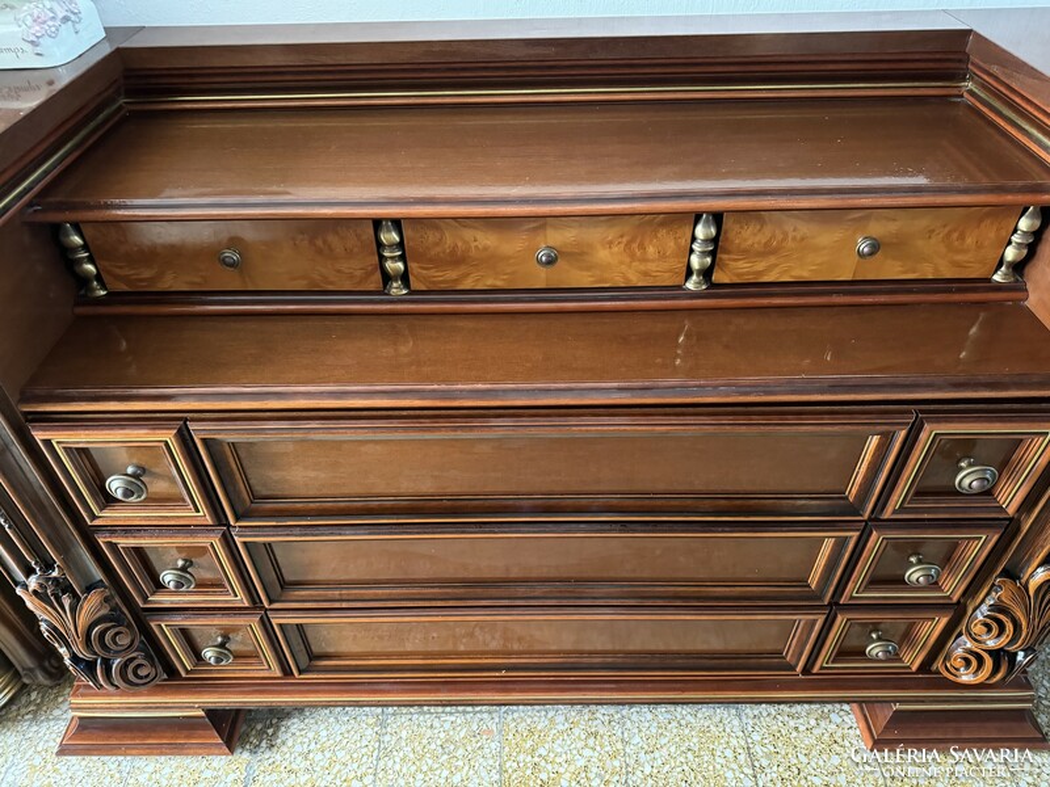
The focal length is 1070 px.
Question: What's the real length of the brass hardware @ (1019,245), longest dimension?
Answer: About 0.4 ft

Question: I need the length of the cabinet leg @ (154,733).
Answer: About 1.0 ft

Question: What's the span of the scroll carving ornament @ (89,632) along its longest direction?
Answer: About 0.8 ft

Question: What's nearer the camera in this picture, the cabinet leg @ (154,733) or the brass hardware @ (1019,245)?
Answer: The brass hardware

